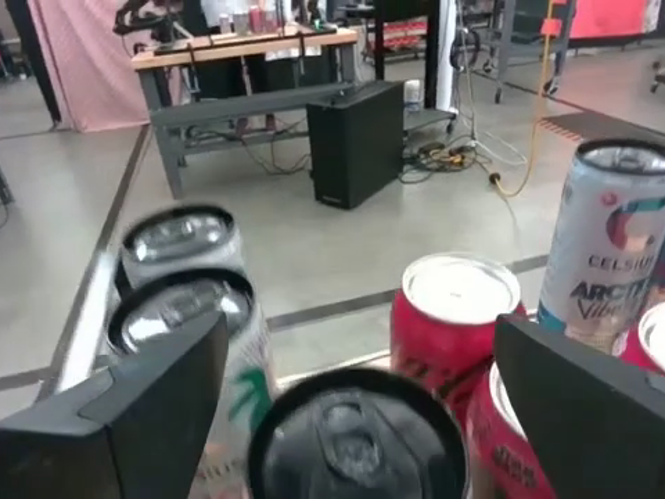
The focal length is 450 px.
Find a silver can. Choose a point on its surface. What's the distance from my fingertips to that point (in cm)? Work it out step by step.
Where the fingertips would meet: at (362, 332), depth ≈ 11.0 cm
Silver can: at (186, 237), depth ≈ 20.4 cm
Ahead = object depth - fingertip depth = 20.4 - 11.0 = 9.4 cm
Right of the fingertips ≈ -7.1 cm
Down from the fingertips ≈ -2.6 cm
Total distance = sqrt(ahead^2 + right^2 + down^2) = sqrt(9.4^2 + (-7.1)^2 + (-2.6)^2) = 12.1 cm
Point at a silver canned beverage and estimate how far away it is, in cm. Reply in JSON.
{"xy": [624, 186], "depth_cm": 23.1}
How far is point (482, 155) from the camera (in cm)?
291.9
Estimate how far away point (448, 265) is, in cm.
22.4
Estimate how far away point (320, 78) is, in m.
2.798
